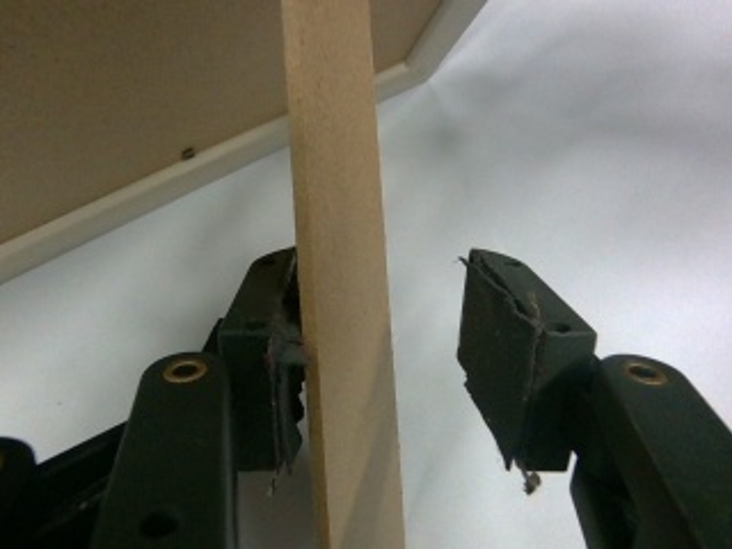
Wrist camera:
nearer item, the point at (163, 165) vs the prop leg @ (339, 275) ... The prop leg @ (339, 275).
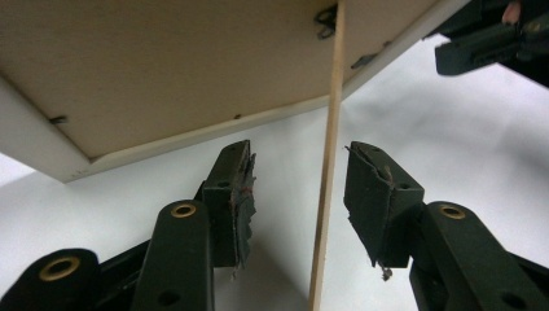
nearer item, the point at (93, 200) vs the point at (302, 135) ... The point at (93, 200).
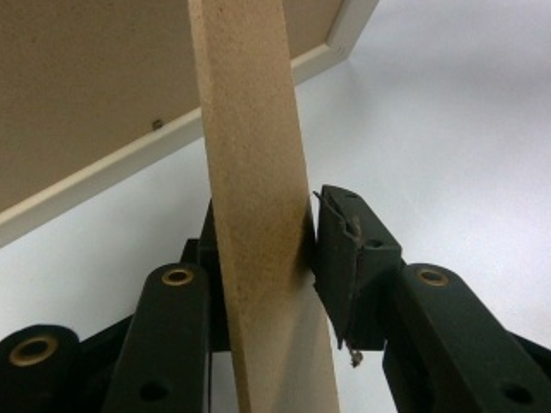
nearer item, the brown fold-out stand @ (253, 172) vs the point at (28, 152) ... The brown fold-out stand @ (253, 172).
